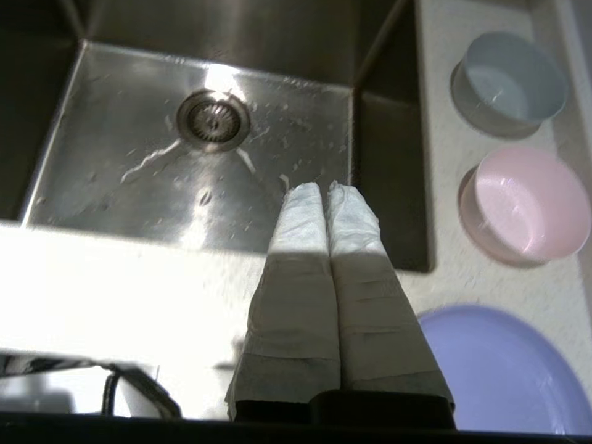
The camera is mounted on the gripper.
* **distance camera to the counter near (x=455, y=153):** 0.448 meters
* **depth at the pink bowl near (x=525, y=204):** 0.437 meters
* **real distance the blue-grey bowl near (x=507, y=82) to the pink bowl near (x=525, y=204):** 0.164 meters
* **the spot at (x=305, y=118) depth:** 0.700 meters
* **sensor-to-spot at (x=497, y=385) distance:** 0.359 meters
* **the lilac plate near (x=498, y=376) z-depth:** 0.362 meters
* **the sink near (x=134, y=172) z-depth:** 0.606 meters
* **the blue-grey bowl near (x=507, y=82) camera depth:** 0.496 meters
